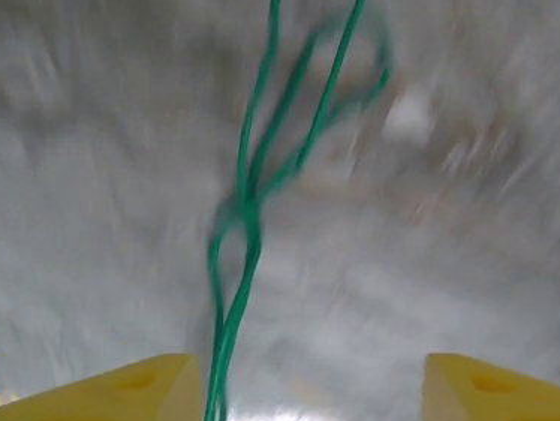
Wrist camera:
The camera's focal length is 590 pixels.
Operator: I'd like the distance from the camera to pixel column 273, row 303.
Robot: Pixel column 273, row 303 lies at roughly 21.7 centimeters from the camera.
Operator: is the camera less than 13 centimeters away from pixel column 475, row 159
Robot: no
Operator: need distance pixel column 273, row 303 to pixel column 36, row 322
Robot: The estimated distance from pixel column 36, row 322 to pixel column 273, row 303 is 7.9 centimeters.
Operator: how far pixel column 300, row 237 from pixel column 259, row 185
Robot: The 3D distance between pixel column 300, row 237 and pixel column 259, row 185 comes to 2.5 centimeters.
Operator: What's the length of the vector from pixel column 192, row 15 to pixel column 316, row 146?
Robot: The Euclidean distance from pixel column 192, row 15 to pixel column 316, row 146 measures 6.3 centimeters.
Operator: In this picture, how far from the camera is pixel column 36, row 322?
Robot: The range from the camera to pixel column 36, row 322 is 18.9 centimeters.
Operator: What's the depth to pixel column 192, row 15?
Robot: The picture puts pixel column 192, row 15 at a depth of 19.1 centimeters.
Operator: How far into the scene is pixel column 316, row 146, counting from the camera?
Robot: Pixel column 316, row 146 appears at a camera distance of 21.3 centimeters.
